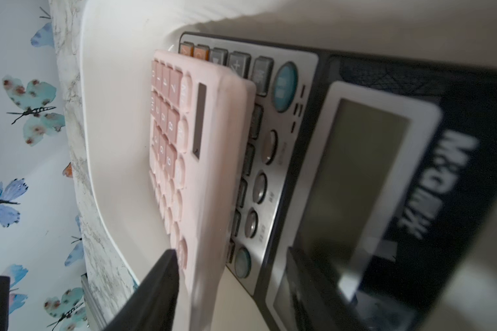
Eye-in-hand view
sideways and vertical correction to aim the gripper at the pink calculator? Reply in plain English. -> Approximately 1.6 centimetres to the left and 6.6 centimetres up.
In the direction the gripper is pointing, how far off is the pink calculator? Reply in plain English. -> I'd say 3.9 centimetres.
